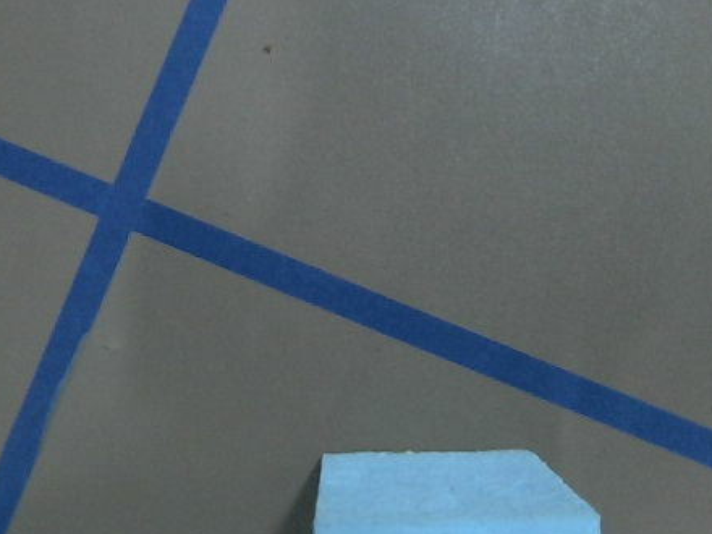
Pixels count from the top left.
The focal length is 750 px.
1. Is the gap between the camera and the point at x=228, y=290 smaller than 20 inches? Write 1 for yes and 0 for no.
1
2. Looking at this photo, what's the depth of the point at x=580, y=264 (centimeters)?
About 20.9 centimeters
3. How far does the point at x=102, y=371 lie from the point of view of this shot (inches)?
About 8.2 inches
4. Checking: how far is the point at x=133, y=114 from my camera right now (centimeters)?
About 20.9 centimeters
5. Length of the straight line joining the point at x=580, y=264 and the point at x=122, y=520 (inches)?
About 5.8 inches
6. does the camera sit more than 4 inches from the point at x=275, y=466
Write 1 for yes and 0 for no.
1
